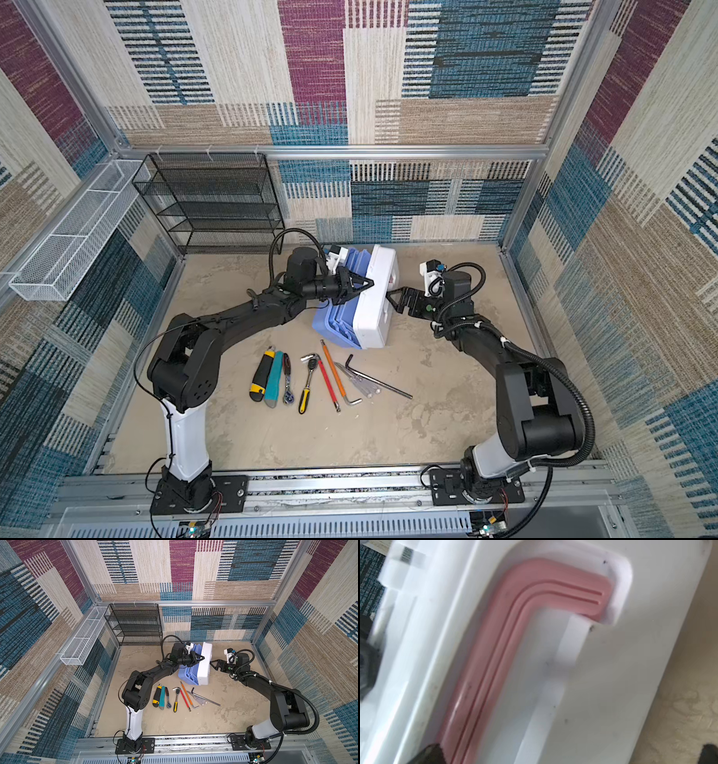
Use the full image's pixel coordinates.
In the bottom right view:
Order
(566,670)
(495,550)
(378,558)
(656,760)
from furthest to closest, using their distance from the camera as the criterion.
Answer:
(378,558) → (656,760) → (566,670) → (495,550)

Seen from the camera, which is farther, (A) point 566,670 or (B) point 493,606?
(A) point 566,670

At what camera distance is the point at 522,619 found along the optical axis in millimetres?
108

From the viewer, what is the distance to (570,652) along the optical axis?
12.2 centimetres

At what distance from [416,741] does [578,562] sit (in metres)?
0.09

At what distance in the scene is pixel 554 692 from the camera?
0.413 feet

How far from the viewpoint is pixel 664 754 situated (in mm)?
212

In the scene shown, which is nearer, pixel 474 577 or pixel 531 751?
pixel 474 577

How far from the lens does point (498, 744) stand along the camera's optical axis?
127mm

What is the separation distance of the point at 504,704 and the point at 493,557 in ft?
0.19

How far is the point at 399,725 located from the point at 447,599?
1.82 inches

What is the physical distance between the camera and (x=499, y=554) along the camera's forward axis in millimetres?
95

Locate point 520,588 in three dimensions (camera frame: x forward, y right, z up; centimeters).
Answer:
(10.3, -0.7, 2.4)

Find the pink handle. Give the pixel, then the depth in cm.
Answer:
(485, 686), 11.1 cm

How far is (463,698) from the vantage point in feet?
0.36

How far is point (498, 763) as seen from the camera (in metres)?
0.13

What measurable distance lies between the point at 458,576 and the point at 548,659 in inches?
2.09

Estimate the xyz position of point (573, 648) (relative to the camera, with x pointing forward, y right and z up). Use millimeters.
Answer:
(122, 16, 2)
